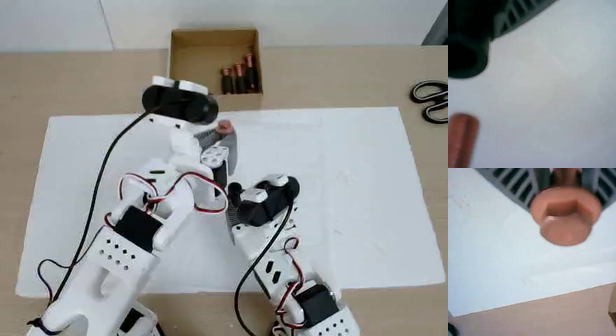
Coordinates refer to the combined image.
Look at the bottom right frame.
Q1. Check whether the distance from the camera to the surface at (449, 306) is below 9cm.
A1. No.

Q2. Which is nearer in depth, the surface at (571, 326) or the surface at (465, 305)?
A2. The surface at (465, 305).

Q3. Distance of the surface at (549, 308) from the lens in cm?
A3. 27.0cm.

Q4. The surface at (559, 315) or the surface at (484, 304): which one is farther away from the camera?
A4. The surface at (559, 315).

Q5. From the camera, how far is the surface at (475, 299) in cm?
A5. 22.6cm.

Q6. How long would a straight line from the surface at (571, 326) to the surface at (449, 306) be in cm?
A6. 19.3cm.

